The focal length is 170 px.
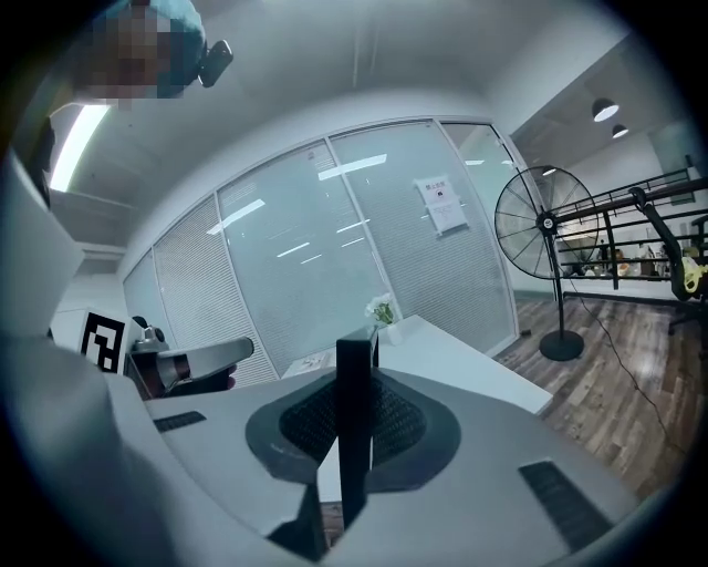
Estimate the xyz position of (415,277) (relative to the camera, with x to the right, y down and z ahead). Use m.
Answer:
(0.450, -0.055, 1.223)

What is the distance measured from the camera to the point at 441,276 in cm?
123.1

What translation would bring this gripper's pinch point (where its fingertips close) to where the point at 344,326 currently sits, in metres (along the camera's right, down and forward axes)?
(-0.078, 0.255, 1.107)

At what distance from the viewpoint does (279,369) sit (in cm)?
120.9

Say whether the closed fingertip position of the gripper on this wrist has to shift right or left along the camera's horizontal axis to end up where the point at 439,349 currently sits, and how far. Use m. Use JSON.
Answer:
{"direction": "right", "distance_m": 0.369}

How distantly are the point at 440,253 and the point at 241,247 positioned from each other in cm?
158.9

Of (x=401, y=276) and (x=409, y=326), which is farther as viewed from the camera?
(x=401, y=276)

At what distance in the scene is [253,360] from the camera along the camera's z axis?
3.910 feet

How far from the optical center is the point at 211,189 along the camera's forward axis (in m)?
1.14

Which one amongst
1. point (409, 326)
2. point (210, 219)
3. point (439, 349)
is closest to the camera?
point (439, 349)

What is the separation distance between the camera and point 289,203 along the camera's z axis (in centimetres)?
117.1

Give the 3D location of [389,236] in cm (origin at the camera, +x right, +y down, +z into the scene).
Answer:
(25.3, -36.1, 120.6)

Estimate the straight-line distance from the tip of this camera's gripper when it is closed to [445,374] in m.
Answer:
0.56

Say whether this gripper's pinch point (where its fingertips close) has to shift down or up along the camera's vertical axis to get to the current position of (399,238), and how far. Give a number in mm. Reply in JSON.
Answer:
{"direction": "up", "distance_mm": 400}

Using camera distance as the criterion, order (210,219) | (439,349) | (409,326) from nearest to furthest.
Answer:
(439,349)
(409,326)
(210,219)

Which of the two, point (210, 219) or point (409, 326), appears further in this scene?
point (210, 219)

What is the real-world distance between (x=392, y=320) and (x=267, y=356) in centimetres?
104.4

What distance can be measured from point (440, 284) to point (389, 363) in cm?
81.8

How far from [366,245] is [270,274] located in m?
0.76

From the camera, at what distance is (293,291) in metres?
1.19

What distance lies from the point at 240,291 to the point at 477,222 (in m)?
2.08

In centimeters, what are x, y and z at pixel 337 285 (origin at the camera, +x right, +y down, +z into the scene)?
(-13.1, 0.4, 120.3)

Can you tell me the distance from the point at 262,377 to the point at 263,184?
5.293 feet

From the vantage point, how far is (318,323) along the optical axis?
1.21 m

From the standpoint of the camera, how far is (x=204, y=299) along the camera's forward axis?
1175 mm

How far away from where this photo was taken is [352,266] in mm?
1201
